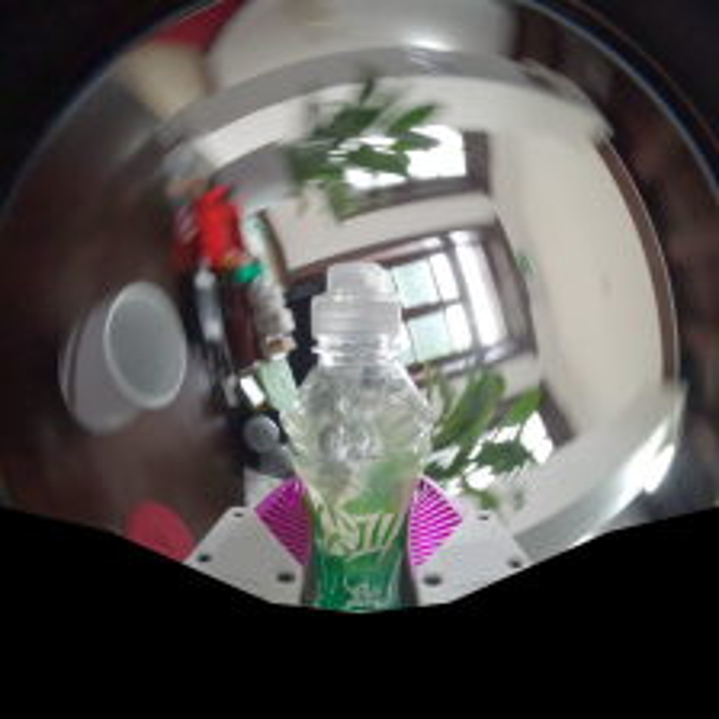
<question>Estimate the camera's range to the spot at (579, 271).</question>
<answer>I'd estimate 212 cm.</answer>
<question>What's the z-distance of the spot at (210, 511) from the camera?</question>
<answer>Looks like 26 cm.</answer>
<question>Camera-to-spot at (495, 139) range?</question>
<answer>Around 231 cm.</answer>
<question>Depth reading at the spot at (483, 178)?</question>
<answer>289 cm or so.</answer>
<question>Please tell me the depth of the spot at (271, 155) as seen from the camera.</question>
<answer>Close to 44 cm.</answer>
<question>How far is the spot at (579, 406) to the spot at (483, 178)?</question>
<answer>approx 315 cm</answer>
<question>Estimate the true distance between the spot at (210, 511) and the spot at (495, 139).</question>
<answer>approx 399 cm</answer>
